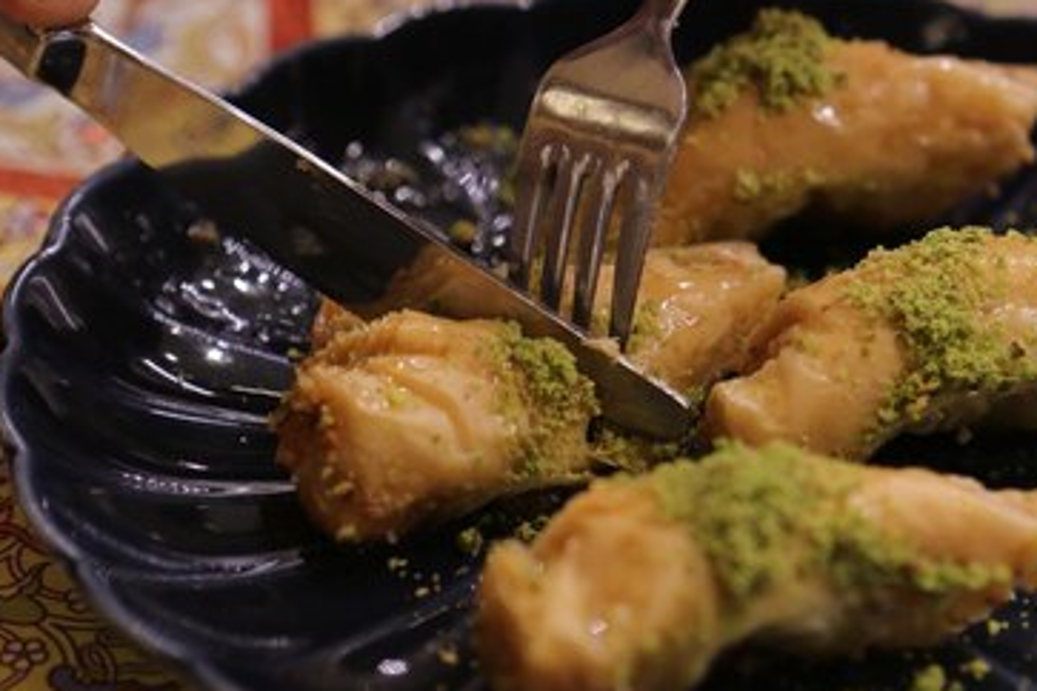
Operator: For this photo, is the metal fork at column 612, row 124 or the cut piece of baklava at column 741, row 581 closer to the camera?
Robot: cut piece of baklava
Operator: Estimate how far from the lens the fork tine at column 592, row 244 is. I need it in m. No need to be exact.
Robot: 0.44
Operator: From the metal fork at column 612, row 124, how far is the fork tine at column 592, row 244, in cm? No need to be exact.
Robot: 2
